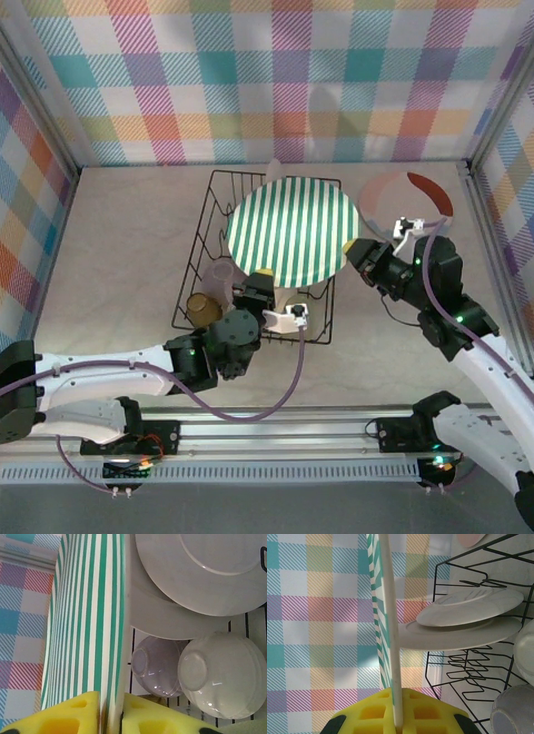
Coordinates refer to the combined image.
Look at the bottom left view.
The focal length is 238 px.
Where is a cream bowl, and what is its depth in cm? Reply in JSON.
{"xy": [222, 677], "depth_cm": 26.6}
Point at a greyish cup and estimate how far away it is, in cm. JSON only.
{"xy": [153, 665], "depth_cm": 37.3}
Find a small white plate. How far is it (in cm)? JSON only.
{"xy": [210, 535], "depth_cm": 27.1}
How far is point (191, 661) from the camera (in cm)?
29.9
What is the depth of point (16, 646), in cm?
79.2
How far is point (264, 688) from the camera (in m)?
0.264
